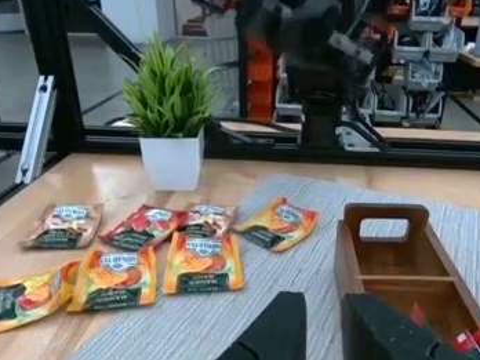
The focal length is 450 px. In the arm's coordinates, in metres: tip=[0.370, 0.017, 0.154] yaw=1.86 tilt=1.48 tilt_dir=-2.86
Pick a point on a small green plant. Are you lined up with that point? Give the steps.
Small green plant: pixel (171, 106)
Going straight down, the gripper lands: below the picture
Gap right in the picture ~ -0.130 m
Gap up in the picture ~ 0.404 m
Picture right, in the arm's axes = (cos(yaw), sin(yaw)) = (cos(1.86), sin(1.86)) = (-0.285, 0.958)
Picture up, in the arm's axes = (-sin(yaw), cos(yaw)) = (-0.958, -0.285)
Move = gap right * picture right + gap up * picture up = -0.130 * (-0.285, 0.958) + 0.404 * (-0.958, -0.285) = (-0.350, -0.240) m
Target = tip + move = (0.370, 0.017) + (-0.350, -0.240) = (0.020, -0.223) m
Length of the move = sqrt((-0.350)**2 + (-0.240)**2) = 0.424 m
Lined up (within 0.02 m)? 0.424 >= 0.02, so no
